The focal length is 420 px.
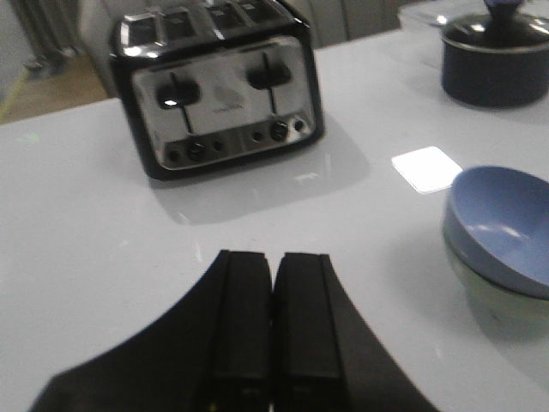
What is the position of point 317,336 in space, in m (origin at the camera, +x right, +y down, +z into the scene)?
(0.008, 0.029, 0.082)

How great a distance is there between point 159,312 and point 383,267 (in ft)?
0.735

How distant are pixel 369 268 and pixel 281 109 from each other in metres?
0.251

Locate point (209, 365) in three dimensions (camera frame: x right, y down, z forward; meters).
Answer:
(-0.011, 0.030, 0.072)

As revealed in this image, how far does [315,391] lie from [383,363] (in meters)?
0.013

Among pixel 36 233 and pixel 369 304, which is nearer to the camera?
pixel 369 304

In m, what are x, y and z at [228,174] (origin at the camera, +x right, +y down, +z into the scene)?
(-0.066, -0.017, 0.592)

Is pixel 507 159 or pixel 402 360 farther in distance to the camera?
pixel 507 159

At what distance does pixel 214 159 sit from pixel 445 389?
376mm

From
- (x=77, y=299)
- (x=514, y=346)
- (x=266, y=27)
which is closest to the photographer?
(x=514, y=346)

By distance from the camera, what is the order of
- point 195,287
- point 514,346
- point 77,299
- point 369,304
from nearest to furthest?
point 195,287
point 514,346
point 369,304
point 77,299

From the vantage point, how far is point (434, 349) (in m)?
0.345

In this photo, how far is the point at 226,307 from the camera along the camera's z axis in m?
0.090

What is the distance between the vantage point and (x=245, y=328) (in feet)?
0.276

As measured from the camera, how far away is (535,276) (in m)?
0.372

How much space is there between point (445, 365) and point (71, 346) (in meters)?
0.329

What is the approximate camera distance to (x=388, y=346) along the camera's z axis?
0.353 meters

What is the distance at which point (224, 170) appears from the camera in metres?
0.597

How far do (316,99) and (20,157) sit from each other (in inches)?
20.11

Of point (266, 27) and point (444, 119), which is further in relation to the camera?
point (444, 119)

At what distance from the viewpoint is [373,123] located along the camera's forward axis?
658 mm

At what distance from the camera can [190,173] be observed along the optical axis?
1.884ft

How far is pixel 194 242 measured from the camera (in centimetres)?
48.8
